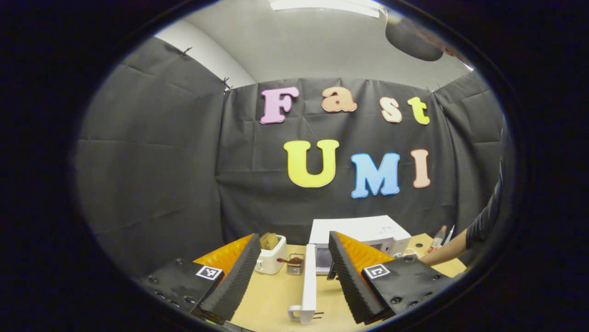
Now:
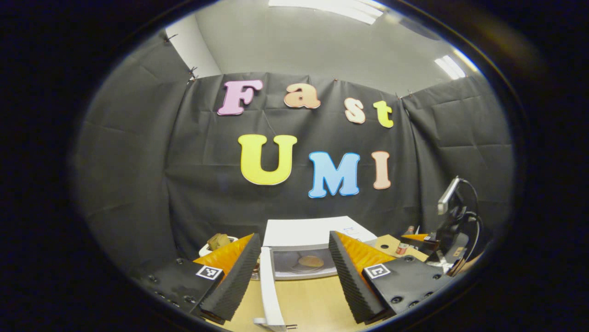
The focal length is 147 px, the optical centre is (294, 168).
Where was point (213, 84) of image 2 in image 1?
[250, 93]
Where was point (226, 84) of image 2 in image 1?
[263, 93]
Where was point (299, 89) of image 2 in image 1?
[334, 93]
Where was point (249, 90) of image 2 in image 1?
[287, 98]
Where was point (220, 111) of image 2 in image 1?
[262, 120]
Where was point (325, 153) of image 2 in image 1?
[366, 154]
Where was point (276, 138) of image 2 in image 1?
[319, 143]
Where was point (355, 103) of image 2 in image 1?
[390, 101]
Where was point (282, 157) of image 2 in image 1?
[326, 161]
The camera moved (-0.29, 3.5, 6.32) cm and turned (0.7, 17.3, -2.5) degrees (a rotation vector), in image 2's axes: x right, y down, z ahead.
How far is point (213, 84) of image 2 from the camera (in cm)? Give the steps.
In image 1: (250, 93)
Lens distortion: too large to triangulate
Depth: about 83.8 cm
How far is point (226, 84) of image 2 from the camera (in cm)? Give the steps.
In image 1: (263, 93)
Lens distortion: too large to triangulate
Depth: about 86.0 cm
